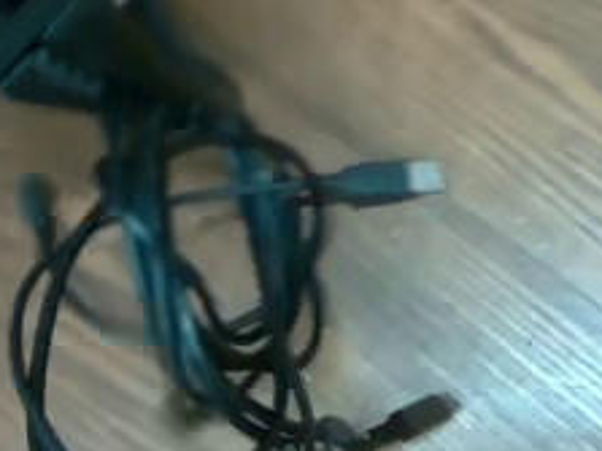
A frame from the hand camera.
> What distance separates the dark plug at 422,417 from the camera? Roughly is fine. Tell me briefly.
Depth: 13 in.
> What distance separates point 519,446 from the camera? Roughly is fine. Tell me briefly.
Depth: 12 in.
> What distance separates point 425,93 from the camera? Roughly is fine. Tell me briefly.
Depth: 14 in.
> What distance separates point 136,433 from the camera? Roughly is fine. Tell me briefly.
Depth: 14 in.
> What distance separates point 265,55 from the camera? Roughly is fine. Tell me briefly.
Depth: 15 in.
> What distance separates point 514,409 from the camera? Roughly is fine. Tell me briefly.
Depth: 12 in.
> Looking at this photo, what's the depth of point 201,87? Roughly is fine. Answer in a sentence.
The camera is 12 in from point 201,87.
